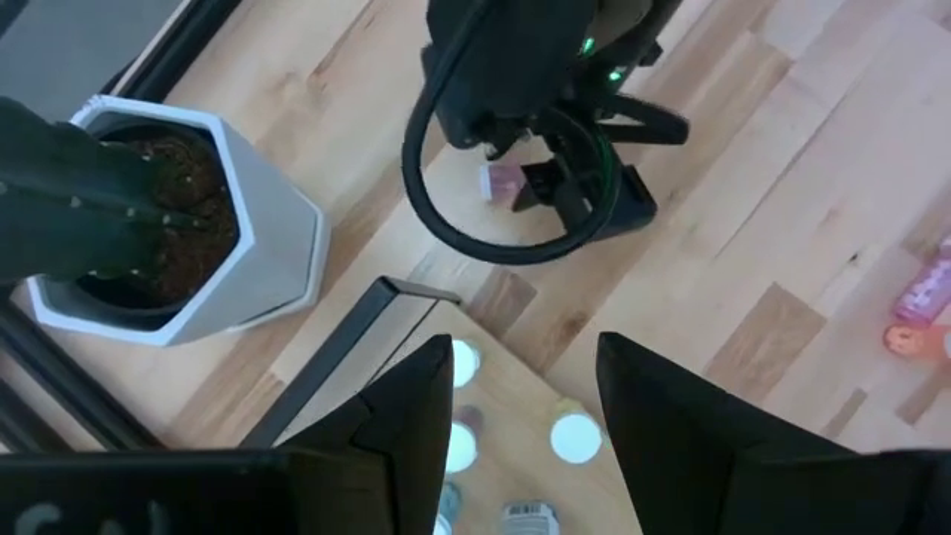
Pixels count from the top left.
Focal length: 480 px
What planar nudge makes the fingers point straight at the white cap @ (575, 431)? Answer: 4.0 centimeters right, then 11.2 centimeters down
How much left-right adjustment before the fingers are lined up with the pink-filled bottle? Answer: 30.0 centimeters right
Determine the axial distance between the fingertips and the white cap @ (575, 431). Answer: 11.6 centimeters
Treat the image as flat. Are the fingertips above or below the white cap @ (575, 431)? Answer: above
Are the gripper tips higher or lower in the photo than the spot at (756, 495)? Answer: higher
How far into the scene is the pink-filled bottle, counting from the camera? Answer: 33.2 centimeters
